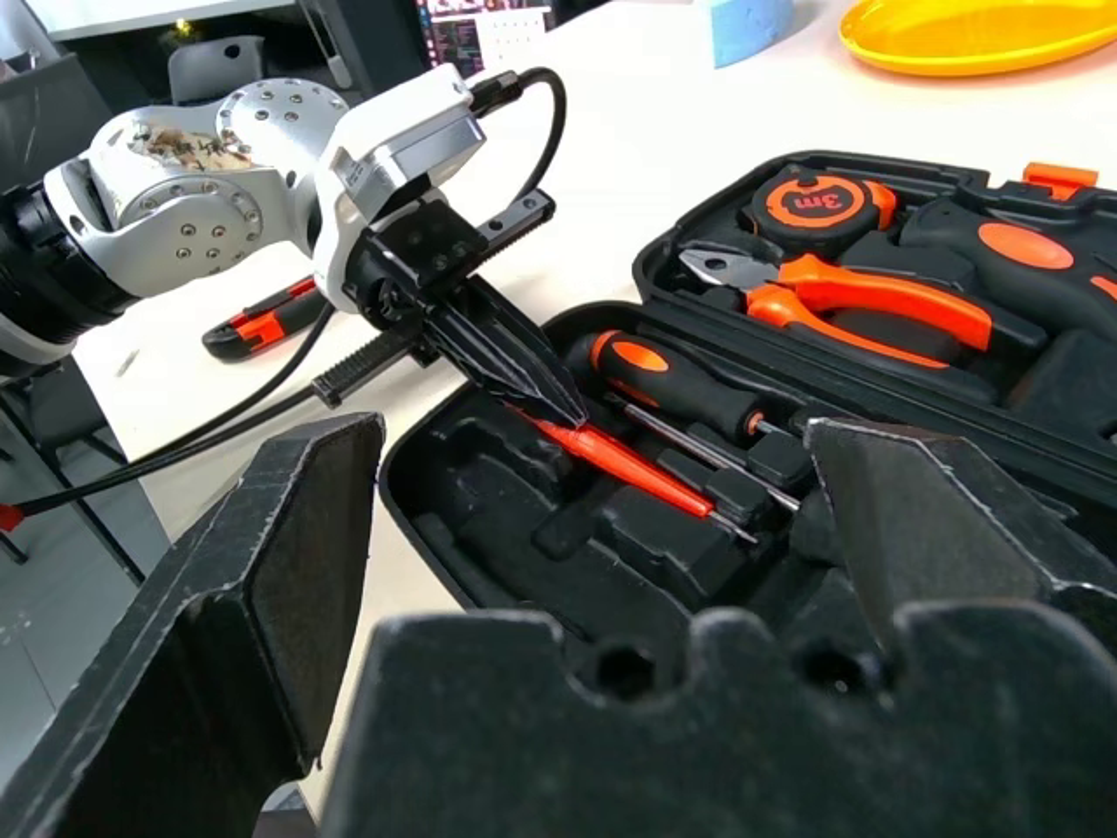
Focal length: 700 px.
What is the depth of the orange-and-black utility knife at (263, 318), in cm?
43.0
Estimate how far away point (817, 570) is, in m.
0.206
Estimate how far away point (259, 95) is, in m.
0.282
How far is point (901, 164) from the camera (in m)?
0.320
